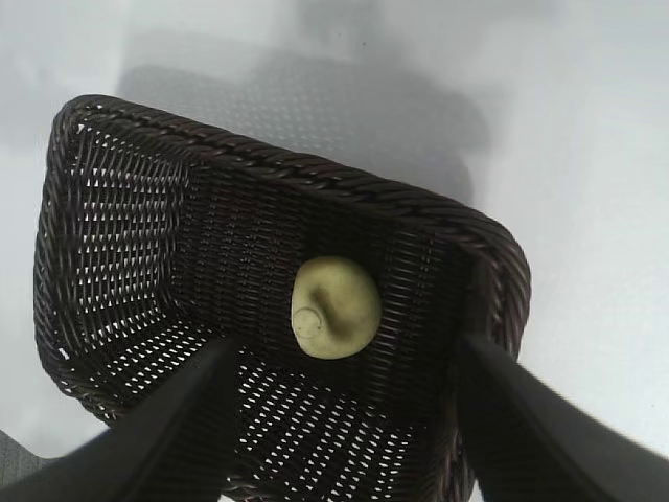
depth of pixel (x=316, y=198): 355 mm
pixel (x=485, y=283) distance from lens: 221 mm
true distance pixel (x=485, y=283) to pixel (x=408, y=40): 180 mm
distance camera to pixel (x=578, y=323): 300 mm
measured distance pixel (x=316, y=198) to pixel (x=366, y=421): 148 mm
depth reading for pixel (x=189, y=28): 393 mm
sensor-to-pixel (x=366, y=421) distance: 342 mm
